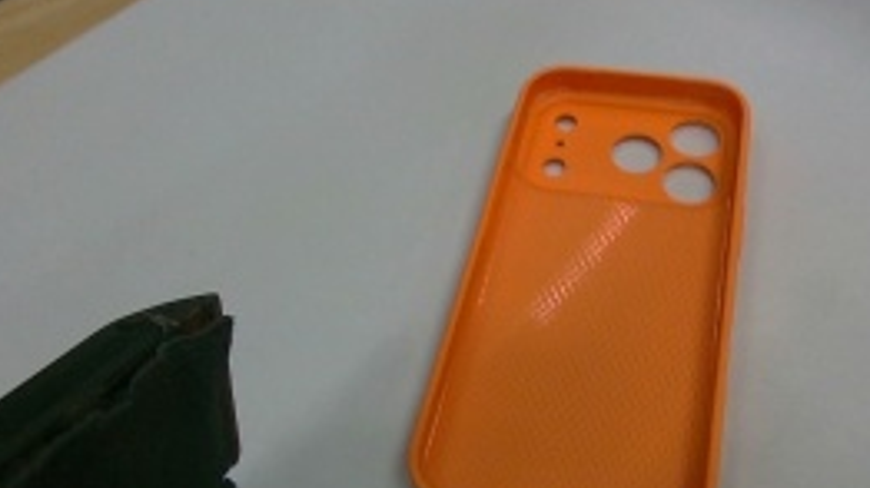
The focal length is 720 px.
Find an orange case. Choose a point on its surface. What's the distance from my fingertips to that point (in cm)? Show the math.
Where the fingertips would meet: pixel (582, 347), depth ≈ 11.4 cm
Orange case: pixel (566, 433), depth ≈ 18.7 cm
Forward = object depth - fingertip depth = 18.7 - 11.4 = 7.3 cm
Right of the fingertips ≈ 0.2 cm
Down from the fingertips ≈ 2.7 cm
Distance = sqrt(forward^2 + right^2 + down^2) = sqrt(7.3^2 + 0.2^2 + 2.7^2) = 7.8 cm
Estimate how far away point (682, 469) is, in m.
0.179
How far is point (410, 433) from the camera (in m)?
0.191
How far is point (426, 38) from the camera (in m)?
0.279
